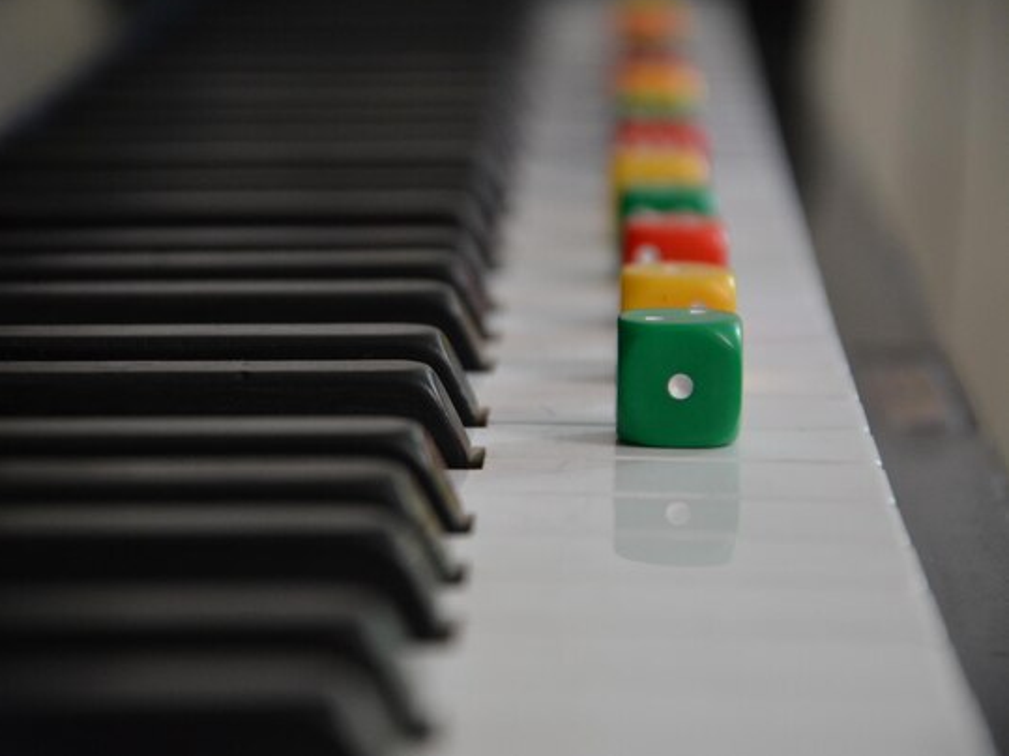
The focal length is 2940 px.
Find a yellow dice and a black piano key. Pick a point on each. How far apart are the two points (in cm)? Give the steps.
Yellow dice: at (678, 287), depth ≈ 40.3 cm
Black piano key: at (169, 242), depth ≈ 44.9 cm
Offset in the image plane ≈ 7.4 cm
Depth offset = 44.9 − 40.3 = 4.6 cm
Straight-line distance = √(offset in the image plane² + depth offset²) = √(7.4² + 4.6²) = 8.7 cm
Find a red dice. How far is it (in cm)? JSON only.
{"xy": [674, 238], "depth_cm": 44.2}
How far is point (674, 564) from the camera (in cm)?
32.8
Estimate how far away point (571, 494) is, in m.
0.352
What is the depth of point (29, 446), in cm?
34.2
